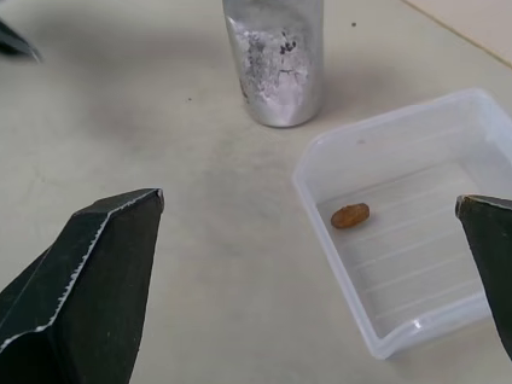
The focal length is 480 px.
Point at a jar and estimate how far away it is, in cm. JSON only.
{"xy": [271, 21], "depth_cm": 23.4}
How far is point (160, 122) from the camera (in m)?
0.292
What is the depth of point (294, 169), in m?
0.263
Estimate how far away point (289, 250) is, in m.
0.229
